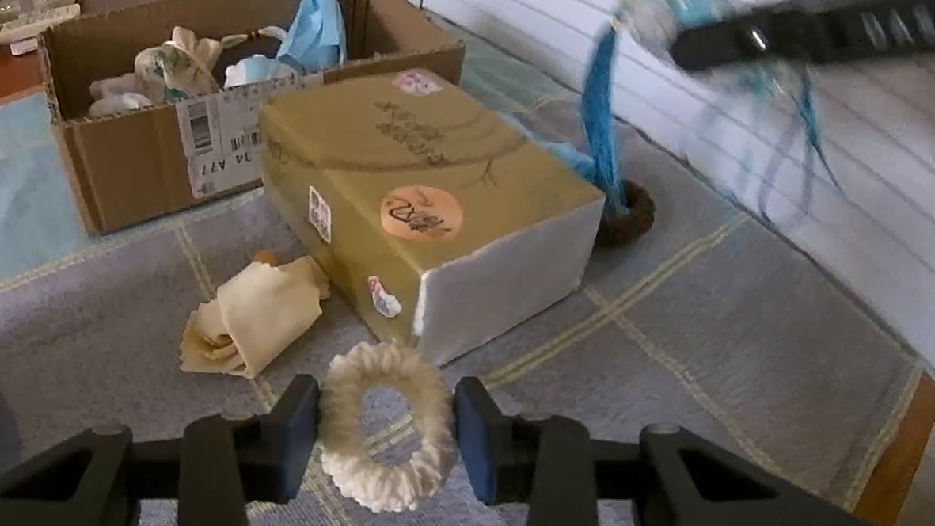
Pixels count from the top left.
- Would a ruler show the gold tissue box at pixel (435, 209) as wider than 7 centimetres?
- yes
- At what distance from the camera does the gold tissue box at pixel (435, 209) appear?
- 21.0 centimetres
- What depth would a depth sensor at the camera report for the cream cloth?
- 21.1 centimetres
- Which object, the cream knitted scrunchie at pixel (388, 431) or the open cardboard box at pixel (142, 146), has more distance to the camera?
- the open cardboard box
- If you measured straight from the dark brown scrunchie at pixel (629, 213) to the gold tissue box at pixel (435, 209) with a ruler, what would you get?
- 13.0 centimetres
